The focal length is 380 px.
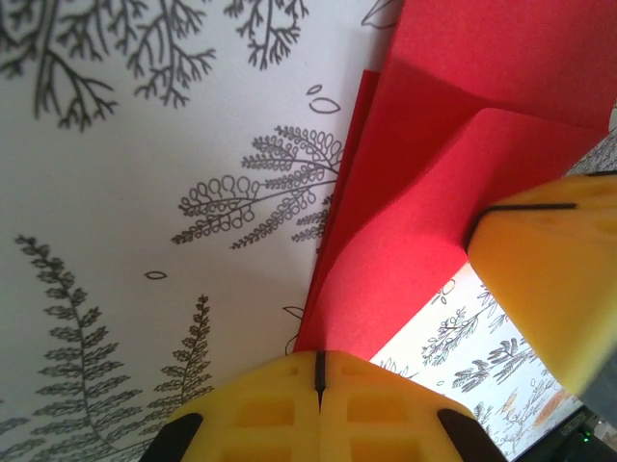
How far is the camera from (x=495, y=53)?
7.7 cm

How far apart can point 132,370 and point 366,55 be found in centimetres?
6.9

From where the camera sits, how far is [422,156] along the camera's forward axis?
79 millimetres

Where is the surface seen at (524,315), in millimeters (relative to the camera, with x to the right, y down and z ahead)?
(49, 19, 85)

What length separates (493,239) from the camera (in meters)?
0.092

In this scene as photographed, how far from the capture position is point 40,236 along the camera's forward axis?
4.9 cm

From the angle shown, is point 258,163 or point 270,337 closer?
point 258,163

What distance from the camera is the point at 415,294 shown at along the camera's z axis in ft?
0.334

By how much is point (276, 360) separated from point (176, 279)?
0.035m

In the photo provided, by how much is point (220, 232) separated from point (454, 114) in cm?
5.4

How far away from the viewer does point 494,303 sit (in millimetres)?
140

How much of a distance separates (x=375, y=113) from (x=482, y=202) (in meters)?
0.046

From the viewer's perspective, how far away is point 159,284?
62 mm

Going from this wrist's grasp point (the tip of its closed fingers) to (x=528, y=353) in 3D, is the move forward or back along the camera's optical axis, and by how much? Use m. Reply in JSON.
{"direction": "forward", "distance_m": 0.098}

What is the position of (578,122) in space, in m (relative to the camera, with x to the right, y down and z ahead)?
(0.078, -0.032, 0.109)

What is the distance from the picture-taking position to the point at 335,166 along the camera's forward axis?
0.070 m

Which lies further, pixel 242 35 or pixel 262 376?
pixel 262 376

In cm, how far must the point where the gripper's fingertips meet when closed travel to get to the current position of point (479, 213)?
5.8

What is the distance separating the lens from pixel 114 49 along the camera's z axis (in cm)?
4.5

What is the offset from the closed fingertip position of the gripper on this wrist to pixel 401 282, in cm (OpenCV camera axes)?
(2.1, -2.1, 0.2)

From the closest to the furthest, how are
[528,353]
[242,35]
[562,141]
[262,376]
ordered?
1. [242,35]
2. [262,376]
3. [562,141]
4. [528,353]

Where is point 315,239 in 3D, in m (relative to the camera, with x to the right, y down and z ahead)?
(0.001, 0.002, 0.076)

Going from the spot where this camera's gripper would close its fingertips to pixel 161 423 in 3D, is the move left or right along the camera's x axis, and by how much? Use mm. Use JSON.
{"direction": "left", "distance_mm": 32}

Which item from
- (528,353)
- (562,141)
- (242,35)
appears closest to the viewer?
(242,35)

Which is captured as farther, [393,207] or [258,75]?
[393,207]

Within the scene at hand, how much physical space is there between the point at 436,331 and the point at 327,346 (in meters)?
0.049

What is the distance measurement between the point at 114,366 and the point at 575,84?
0.416ft
